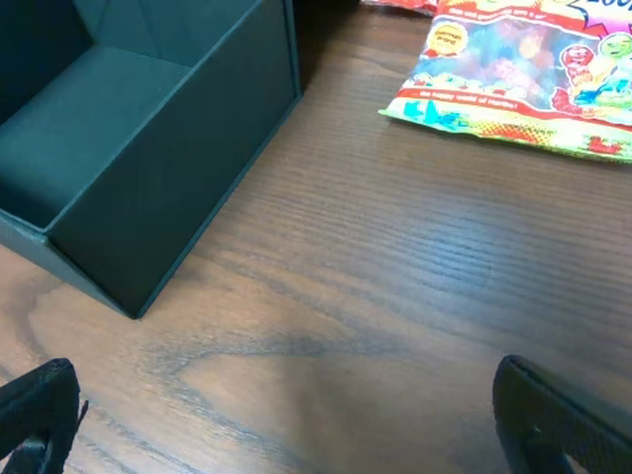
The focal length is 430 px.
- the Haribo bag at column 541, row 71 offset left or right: 150 mm to the right
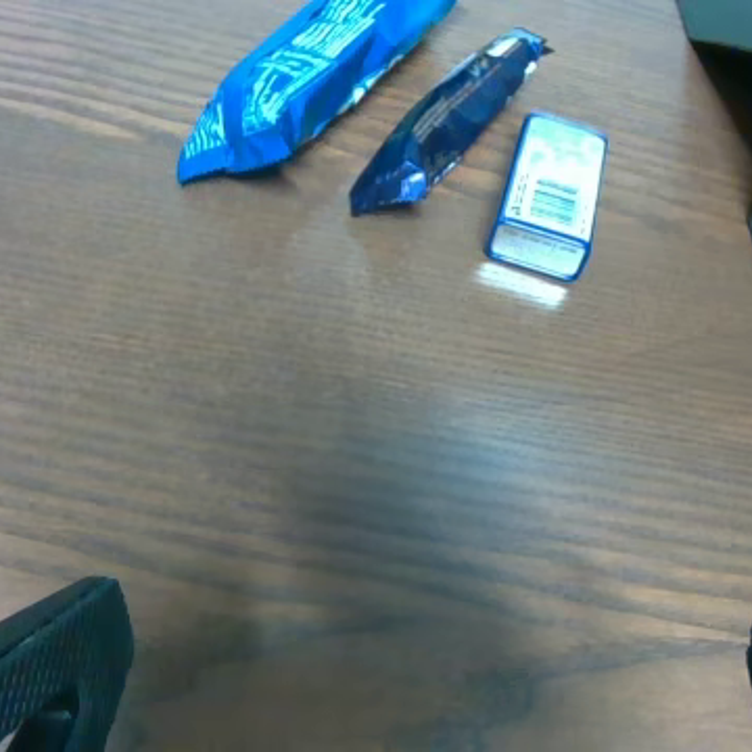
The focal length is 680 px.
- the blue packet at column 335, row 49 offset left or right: 41 mm to the left
